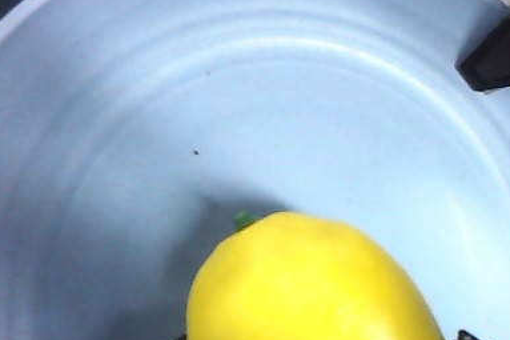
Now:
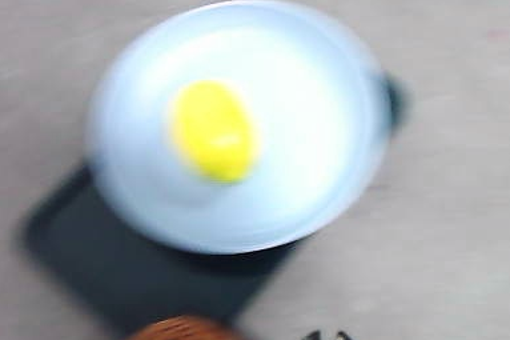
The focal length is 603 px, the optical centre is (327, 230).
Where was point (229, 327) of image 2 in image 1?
out of view
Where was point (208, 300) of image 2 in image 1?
out of view
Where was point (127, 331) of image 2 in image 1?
out of view
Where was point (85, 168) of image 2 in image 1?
out of view
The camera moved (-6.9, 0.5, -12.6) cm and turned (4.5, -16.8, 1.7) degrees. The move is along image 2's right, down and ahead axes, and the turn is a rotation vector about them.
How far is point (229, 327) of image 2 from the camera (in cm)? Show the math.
Match in image 1: out of view, so can't triangulate
Depth ≈ 40.7 cm
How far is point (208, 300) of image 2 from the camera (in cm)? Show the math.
Match in image 1: out of view, so can't triangulate
Depth ≈ 41.2 cm
